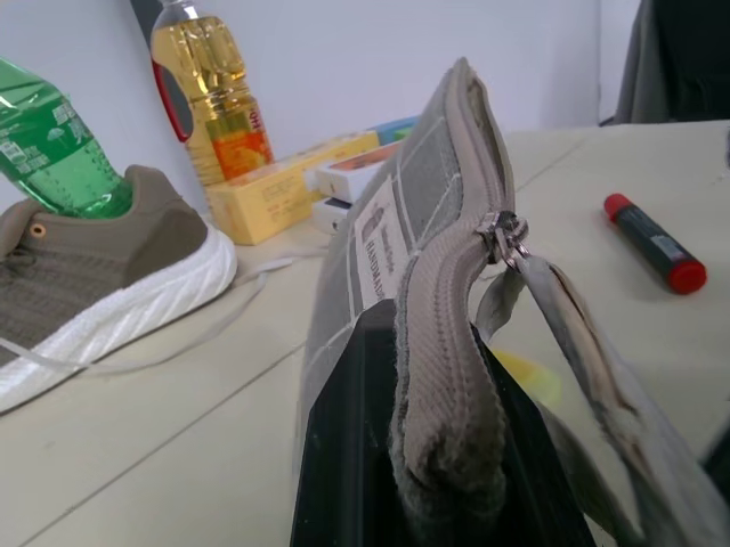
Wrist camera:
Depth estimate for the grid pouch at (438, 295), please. 6.7cm.
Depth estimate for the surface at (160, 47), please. 48.4cm.
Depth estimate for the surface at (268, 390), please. 24.3cm.
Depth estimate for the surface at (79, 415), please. 26.1cm.
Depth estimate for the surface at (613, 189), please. 37.8cm.
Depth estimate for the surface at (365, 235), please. 15.6cm.
